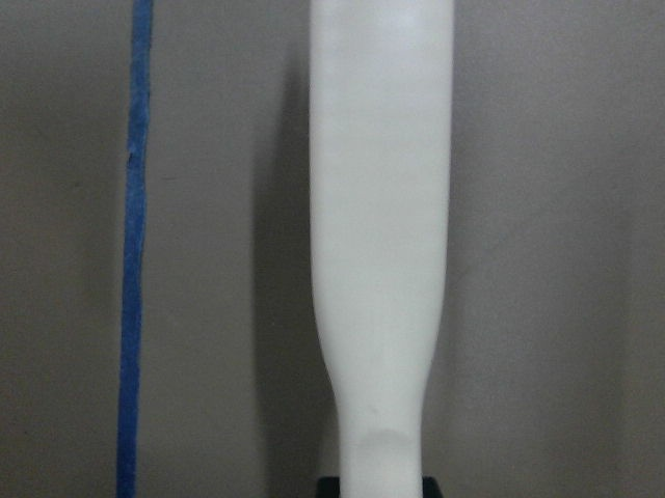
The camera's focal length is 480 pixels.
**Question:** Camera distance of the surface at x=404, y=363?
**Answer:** About 13 centimeters.

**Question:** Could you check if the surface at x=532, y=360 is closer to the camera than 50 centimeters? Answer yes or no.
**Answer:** Yes

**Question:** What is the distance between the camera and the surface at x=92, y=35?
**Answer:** Roughly 22 centimeters.

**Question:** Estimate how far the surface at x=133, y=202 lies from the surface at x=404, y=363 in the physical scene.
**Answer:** Approximately 16 centimeters.

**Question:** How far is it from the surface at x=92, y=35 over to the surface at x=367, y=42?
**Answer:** ~16 centimeters

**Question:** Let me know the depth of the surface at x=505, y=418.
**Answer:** Depth: 23 centimeters.

